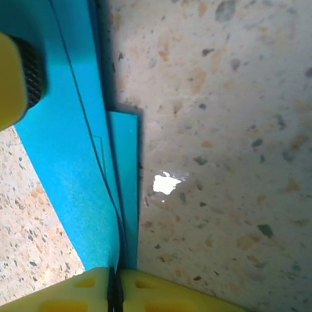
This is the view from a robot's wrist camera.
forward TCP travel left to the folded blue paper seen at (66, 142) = 1.2 cm
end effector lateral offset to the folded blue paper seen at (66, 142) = 1.4 cm left
